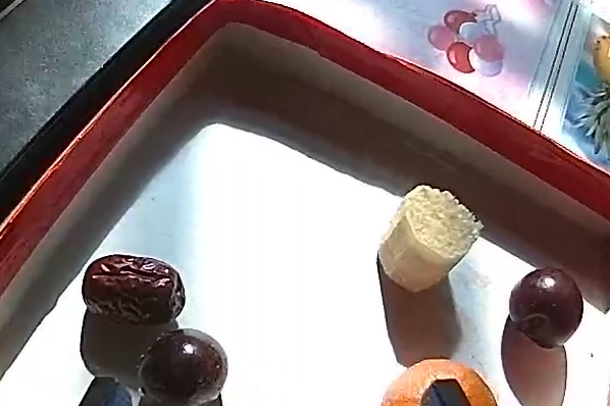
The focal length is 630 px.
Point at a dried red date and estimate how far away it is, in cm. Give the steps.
Pixel: (138, 291)
Edge pixels: (82, 281), (185, 296)
Size in the image = √((185 − 82)² + (296 − 281)²) = 104 px
Actual size ≈ 3.2 cm
Depth = focal length × actual size / size in the image = 630 × 3.2 / 104 = 19.4 cm
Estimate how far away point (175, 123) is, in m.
0.237
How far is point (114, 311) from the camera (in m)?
0.185
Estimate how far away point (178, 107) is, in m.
0.238
